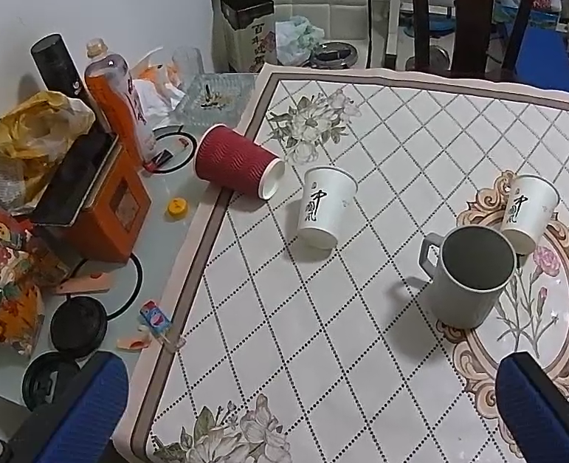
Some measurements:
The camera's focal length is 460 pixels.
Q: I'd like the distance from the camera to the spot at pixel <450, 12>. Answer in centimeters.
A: about 218.3 centimeters
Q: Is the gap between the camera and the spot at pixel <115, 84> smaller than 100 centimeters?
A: yes
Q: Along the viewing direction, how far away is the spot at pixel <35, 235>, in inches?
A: about 22.8 inches
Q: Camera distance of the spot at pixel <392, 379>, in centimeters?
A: about 47.9 centimeters
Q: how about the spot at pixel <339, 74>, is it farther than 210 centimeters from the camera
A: no
